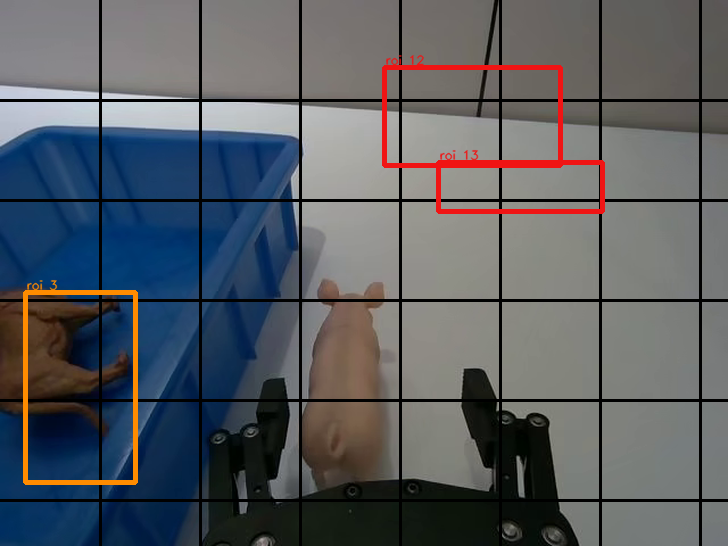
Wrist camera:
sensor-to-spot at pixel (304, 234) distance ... 32.4 cm
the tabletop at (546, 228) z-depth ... 32.6 cm
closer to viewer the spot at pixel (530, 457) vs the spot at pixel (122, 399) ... The spot at pixel (530, 457)
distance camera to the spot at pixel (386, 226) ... 33.0 cm
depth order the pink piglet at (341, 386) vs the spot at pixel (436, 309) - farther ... The spot at pixel (436, 309)
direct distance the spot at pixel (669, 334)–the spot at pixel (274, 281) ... 22.4 cm
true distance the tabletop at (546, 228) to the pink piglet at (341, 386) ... 23.1 cm
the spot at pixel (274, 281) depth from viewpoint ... 25.8 cm
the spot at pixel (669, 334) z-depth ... 24.8 cm
